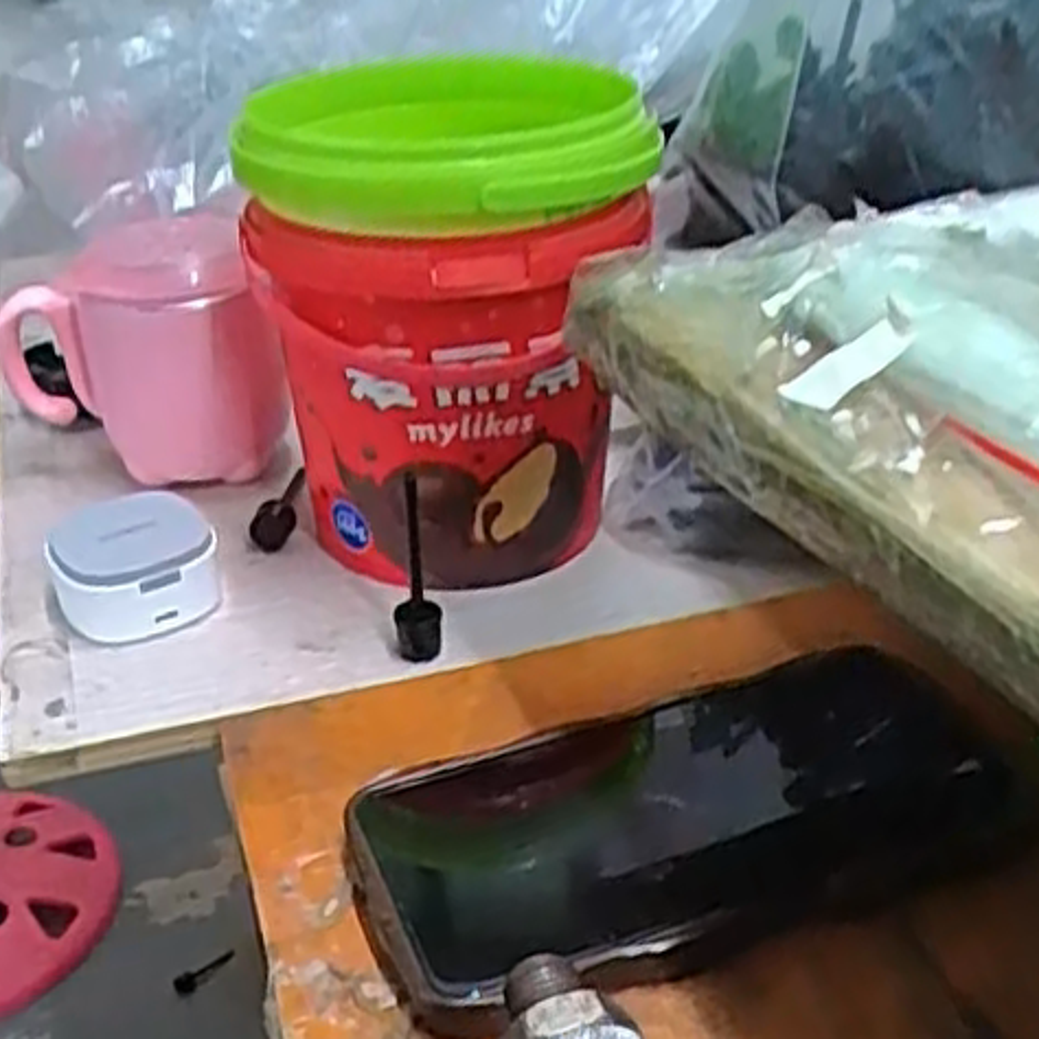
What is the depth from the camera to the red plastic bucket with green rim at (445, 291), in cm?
45.2
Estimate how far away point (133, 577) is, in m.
0.438
